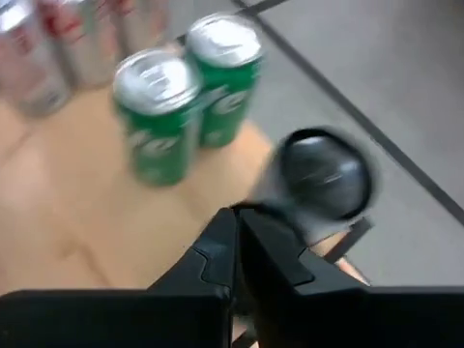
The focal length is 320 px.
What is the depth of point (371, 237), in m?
1.361
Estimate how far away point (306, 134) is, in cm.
16.7
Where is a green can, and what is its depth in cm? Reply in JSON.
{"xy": [225, 54], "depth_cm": 23.2}
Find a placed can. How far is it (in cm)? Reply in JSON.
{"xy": [76, 18], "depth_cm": 26.7}
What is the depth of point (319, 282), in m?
0.059
